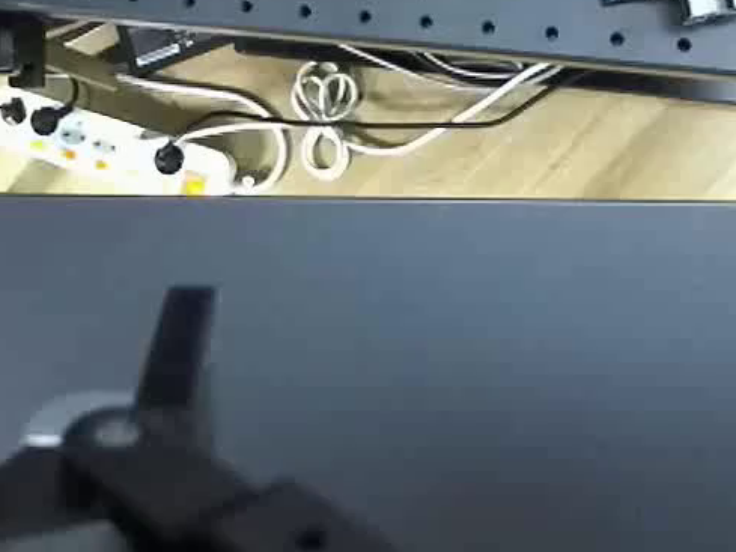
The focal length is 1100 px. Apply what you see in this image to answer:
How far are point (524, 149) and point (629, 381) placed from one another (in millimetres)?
830

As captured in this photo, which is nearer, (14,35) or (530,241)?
(530,241)

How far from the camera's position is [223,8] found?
0.56 meters

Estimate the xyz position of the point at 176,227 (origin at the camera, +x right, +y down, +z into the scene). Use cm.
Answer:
(-9.9, -2.5, 56.4)

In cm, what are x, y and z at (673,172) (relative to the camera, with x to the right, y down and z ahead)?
(35.7, -12.3, 131.0)

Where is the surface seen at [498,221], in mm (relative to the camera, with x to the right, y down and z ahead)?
(63, -27, 537)

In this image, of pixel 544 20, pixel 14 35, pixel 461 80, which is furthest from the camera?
pixel 461 80

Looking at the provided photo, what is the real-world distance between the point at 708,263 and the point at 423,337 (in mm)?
138

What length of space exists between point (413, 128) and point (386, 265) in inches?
31.96

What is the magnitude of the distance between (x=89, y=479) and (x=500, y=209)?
442 millimetres

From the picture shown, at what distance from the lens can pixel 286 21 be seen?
21.86 inches

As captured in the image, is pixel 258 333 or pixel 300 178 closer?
pixel 258 333

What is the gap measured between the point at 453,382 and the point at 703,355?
0.12m

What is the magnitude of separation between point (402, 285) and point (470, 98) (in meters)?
0.82

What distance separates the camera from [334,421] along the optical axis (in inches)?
22.02

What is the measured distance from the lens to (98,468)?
0.360ft

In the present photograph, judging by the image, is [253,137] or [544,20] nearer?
[544,20]

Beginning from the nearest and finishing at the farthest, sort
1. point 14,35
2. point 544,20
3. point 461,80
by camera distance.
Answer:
point 544,20 → point 14,35 → point 461,80

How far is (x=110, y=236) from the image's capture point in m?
0.57

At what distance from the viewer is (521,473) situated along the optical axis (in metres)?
0.55

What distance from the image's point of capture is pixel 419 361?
1.804 ft

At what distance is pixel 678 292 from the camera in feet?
1.73

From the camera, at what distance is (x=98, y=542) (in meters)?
0.11
